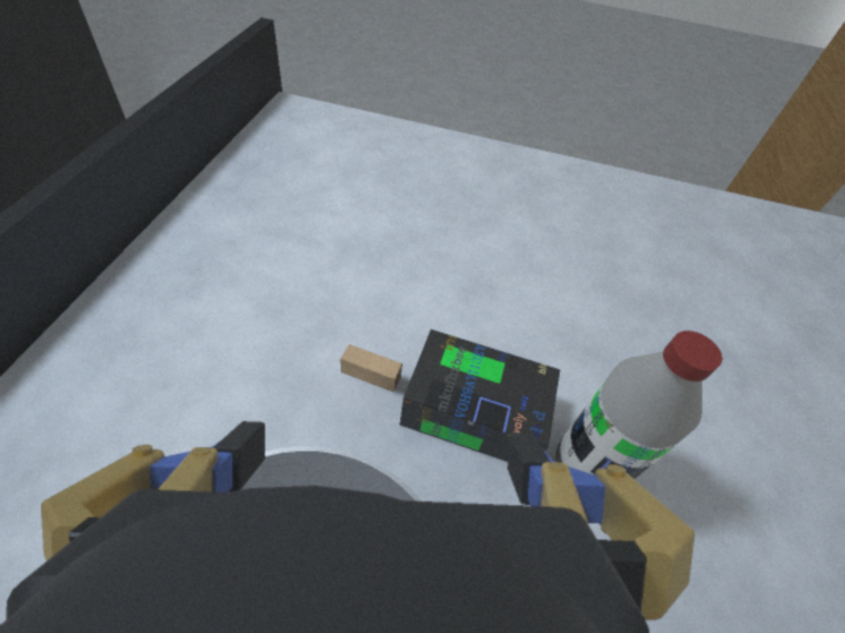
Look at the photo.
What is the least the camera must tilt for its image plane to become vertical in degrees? 50°
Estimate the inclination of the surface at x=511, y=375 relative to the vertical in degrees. 90°
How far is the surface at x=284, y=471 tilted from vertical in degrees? 29°
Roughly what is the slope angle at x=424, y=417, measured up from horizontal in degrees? 90°
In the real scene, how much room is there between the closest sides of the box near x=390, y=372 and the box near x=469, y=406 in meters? 0.015 metres
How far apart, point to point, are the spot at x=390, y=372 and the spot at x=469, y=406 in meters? 0.085 metres
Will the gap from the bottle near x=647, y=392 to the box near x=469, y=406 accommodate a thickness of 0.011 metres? yes
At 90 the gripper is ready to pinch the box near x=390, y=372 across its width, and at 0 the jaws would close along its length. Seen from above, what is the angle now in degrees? 18°
